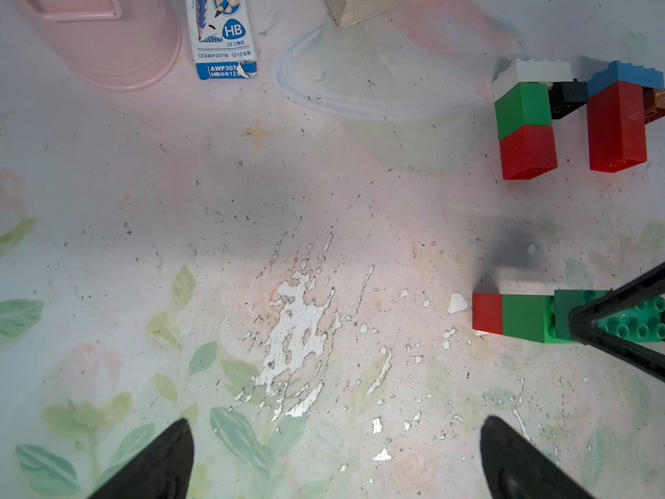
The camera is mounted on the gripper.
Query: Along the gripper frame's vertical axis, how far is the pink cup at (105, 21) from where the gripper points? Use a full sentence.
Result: The gripper's vertical error to the pink cup at (105, 21), expressed in its own frame, is 4.9 in up.
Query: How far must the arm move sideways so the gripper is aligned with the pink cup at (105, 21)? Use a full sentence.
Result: The side offset from the fingertips to the pink cup at (105, 21) works out to 5.4 in to the left.
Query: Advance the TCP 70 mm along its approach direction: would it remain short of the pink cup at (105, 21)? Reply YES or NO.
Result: YES.
